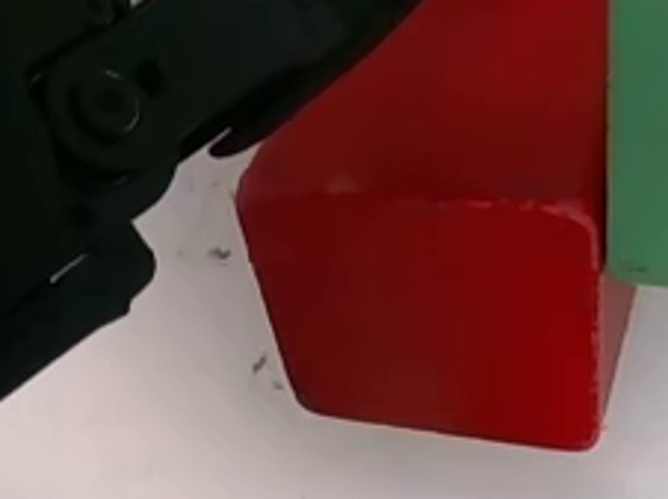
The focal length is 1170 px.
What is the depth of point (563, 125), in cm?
14.3
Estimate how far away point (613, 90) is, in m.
0.12
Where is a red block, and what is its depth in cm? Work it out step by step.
Pixel: (421, 214)
Edges: (246, 237), (605, 206)
Span in pixels = sqrt((605 - 246)**2 + (237 - 206)**2) = 360 px
Physical span ~ 4.7 cm
Depth = focal length * physical span / span in pixels = 1170 * 4.7 / 360 = 15.3 cm
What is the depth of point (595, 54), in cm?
15.2
